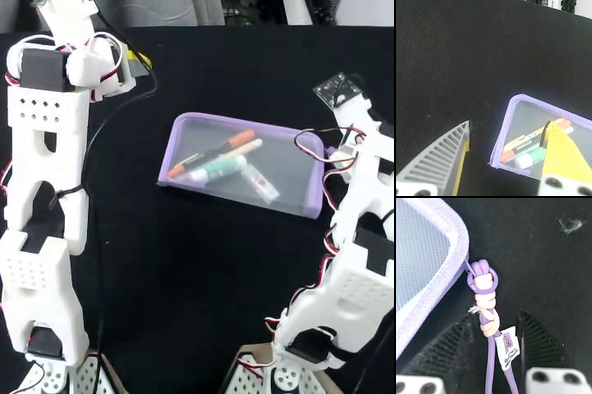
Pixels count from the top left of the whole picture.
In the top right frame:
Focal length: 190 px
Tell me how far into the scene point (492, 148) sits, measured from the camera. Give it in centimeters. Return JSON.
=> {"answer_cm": 29.7}
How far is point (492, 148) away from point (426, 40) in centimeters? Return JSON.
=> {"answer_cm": 20.2}
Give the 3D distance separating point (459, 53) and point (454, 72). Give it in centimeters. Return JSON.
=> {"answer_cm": 3.4}
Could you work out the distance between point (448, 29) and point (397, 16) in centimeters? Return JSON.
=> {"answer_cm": 8.1}
